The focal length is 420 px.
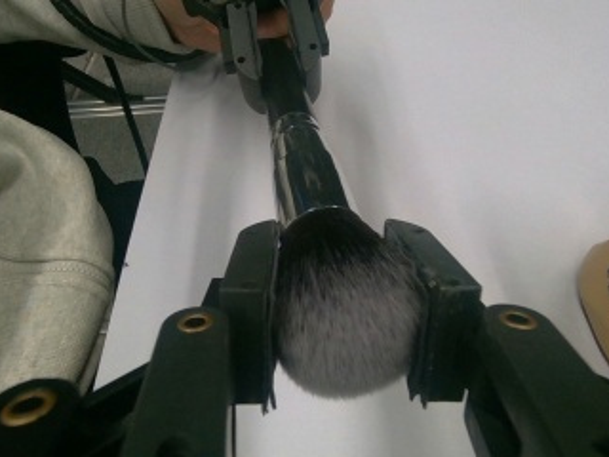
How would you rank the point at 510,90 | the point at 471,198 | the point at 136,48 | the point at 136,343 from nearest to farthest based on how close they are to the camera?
the point at 136,343 < the point at 471,198 < the point at 510,90 < the point at 136,48

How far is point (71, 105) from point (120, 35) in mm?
1314

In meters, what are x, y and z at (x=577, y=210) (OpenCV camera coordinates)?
(0.160, -0.011, 0.245)

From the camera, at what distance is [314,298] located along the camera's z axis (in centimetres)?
7.6

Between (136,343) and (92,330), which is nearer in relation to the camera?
(136,343)

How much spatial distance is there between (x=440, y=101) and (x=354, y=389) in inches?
10.83

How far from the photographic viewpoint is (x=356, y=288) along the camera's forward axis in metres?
0.076

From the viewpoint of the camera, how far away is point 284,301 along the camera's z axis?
7.8 centimetres

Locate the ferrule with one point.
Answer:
(301, 166)

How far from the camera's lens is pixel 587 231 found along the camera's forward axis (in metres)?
0.236

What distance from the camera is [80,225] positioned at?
288mm

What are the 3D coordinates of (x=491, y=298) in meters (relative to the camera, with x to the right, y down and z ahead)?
(0.097, 0.036, 0.215)

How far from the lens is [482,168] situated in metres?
0.266

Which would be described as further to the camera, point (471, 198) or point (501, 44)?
point (501, 44)

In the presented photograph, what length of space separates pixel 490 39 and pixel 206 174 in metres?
0.262

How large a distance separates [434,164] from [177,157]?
0.173 m

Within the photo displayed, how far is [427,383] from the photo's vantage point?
0.076m

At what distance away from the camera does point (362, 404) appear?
188mm
